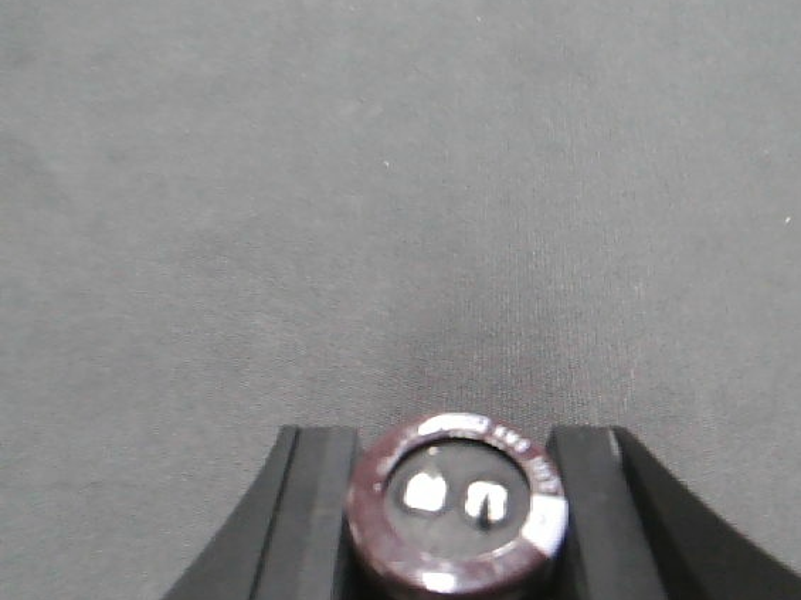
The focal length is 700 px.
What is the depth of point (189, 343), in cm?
36.4
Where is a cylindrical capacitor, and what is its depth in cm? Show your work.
Pixel: (458, 505)
Opposite edges: (350, 531), (563, 531)
Size in the image = 563 − 350 = 213 px
Actual size ≈ 2.6 cm
Distance = focal length × actual size ÷ size in the image = 700 × 2.6 ÷ 213 = 8.5 cm
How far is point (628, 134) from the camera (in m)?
0.455
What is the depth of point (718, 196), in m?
0.427
